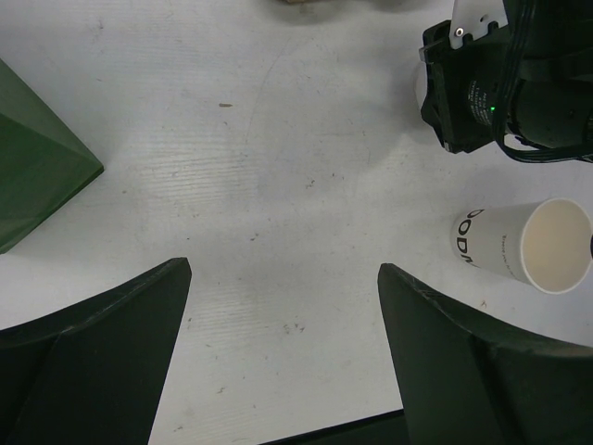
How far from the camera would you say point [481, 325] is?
Somewhere near 8.3 centimeters.
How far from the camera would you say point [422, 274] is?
Somewhere near 41.5 centimeters.
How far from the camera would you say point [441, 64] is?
Somewhere near 25.6 centimeters.
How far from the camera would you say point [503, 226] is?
Somewhere near 33.9 centimeters.
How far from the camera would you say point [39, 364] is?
Somewhere near 6.4 centimeters.
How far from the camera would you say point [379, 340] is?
Somewhere near 40.4 centimeters.
